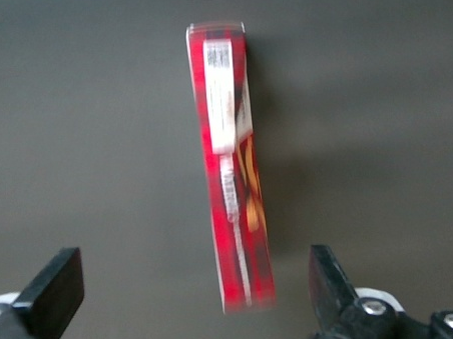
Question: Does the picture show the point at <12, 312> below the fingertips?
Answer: yes

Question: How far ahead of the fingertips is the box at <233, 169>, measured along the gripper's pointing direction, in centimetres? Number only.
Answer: 12.0

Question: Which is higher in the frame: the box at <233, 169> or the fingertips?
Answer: the box at <233, 169>

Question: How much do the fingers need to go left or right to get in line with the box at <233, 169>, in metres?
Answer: right by 0.021

